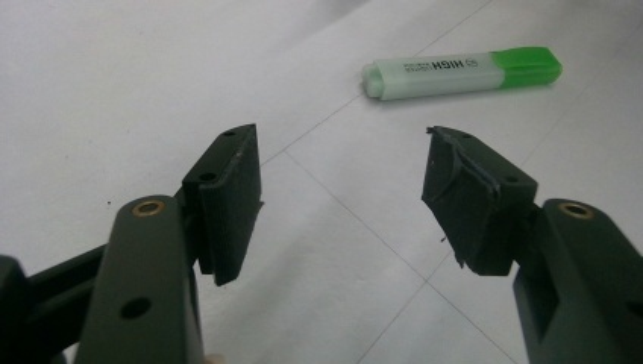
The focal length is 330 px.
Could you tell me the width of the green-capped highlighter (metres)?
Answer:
0.02 m.
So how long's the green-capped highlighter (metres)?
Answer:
0.12 m.
